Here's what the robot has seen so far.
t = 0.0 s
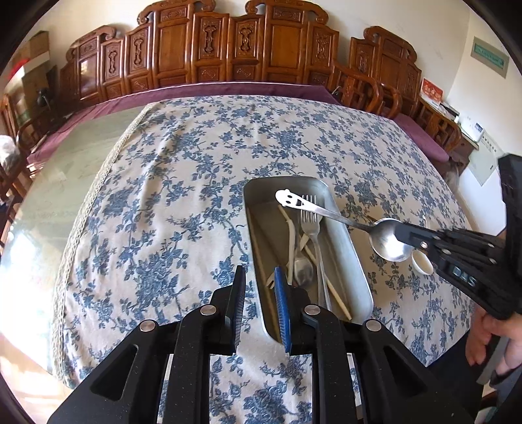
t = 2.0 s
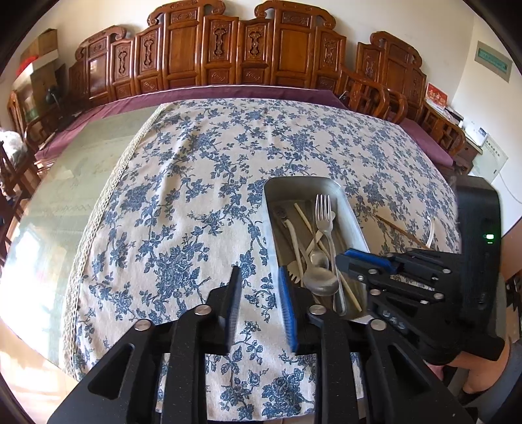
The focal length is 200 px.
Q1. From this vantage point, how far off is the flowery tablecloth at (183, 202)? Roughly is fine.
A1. Around 31 centimetres.

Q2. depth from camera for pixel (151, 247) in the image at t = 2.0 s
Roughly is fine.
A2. Around 26 centimetres.

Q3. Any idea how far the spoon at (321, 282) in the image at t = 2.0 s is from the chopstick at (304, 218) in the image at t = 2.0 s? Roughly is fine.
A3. Around 11 centimetres.

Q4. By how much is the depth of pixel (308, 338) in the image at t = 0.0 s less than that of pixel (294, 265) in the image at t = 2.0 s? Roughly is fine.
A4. 20 centimetres.

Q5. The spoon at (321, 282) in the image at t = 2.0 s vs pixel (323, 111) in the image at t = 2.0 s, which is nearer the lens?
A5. The spoon at (321, 282) in the image at t = 2.0 s.

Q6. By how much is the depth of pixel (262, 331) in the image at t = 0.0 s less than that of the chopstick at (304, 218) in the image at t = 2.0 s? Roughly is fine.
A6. 10 centimetres.

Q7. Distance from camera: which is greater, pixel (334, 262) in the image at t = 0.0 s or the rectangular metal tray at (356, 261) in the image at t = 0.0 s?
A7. Pixel (334, 262) in the image at t = 0.0 s.

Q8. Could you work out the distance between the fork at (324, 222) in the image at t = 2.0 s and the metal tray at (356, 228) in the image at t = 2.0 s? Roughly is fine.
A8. Around 5 centimetres.

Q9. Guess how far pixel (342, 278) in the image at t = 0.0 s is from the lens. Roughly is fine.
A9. Around 24 centimetres.

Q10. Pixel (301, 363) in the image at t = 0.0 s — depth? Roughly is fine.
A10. Around 19 centimetres.

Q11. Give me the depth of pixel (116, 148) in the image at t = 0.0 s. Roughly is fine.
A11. Around 38 centimetres.

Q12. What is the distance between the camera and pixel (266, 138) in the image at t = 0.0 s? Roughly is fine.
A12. Around 42 centimetres.

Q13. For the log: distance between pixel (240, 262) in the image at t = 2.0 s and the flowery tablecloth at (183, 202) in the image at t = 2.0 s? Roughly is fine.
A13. Around 14 centimetres.

